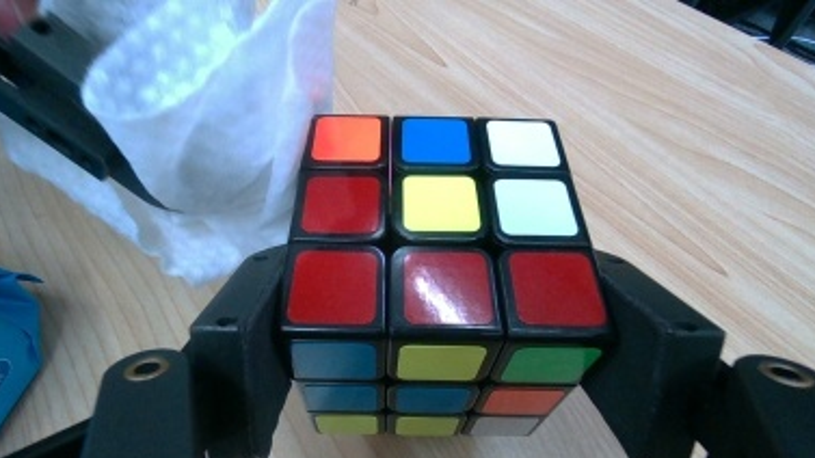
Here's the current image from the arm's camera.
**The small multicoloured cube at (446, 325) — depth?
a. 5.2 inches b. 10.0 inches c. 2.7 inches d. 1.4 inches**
c. 2.7 inches

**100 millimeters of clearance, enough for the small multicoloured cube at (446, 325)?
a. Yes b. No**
a. Yes

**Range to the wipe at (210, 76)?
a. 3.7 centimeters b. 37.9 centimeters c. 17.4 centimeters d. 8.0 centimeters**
d. 8.0 centimeters

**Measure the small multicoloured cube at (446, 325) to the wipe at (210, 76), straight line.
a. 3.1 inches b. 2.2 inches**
b. 2.2 inches

